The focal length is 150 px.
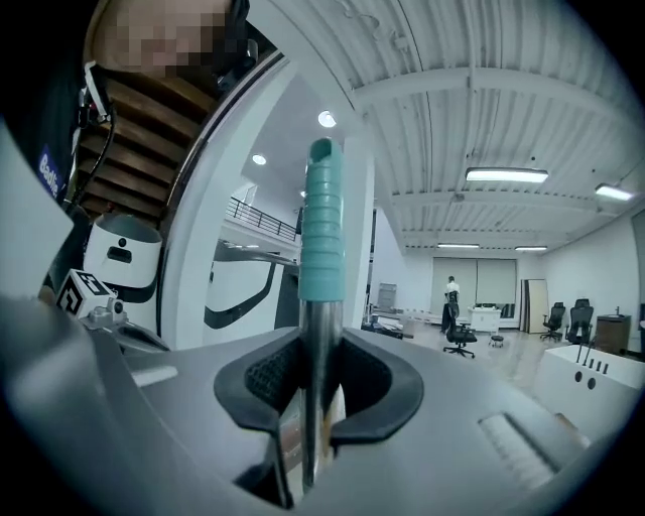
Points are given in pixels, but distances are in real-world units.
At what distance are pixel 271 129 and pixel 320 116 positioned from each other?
1.799m

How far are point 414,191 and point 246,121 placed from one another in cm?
269.3

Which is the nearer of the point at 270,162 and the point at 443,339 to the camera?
the point at 443,339

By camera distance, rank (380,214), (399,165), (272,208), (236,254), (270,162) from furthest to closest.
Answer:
(272,208)
(380,214)
(270,162)
(399,165)
(236,254)

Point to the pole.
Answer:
(320, 343)

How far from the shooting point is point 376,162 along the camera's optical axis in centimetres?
161.2

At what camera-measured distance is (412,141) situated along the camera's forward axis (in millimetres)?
1396

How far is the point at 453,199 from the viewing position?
167.0 centimetres

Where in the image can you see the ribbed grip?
(325, 232)

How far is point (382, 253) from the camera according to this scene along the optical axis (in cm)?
601.7

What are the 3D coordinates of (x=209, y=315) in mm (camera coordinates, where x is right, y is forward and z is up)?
(-624, 685, -353)

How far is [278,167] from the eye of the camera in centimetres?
589.5

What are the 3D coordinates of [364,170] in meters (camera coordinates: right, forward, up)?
(0.329, 1.102, 0.643)

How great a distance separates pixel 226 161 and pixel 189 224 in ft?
0.865

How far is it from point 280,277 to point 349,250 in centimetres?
49.6

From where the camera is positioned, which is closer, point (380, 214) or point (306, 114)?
point (306, 114)

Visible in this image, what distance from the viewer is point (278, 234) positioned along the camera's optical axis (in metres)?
7.685

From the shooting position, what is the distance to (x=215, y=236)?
1.510ft

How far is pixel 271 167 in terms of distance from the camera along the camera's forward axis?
5907mm
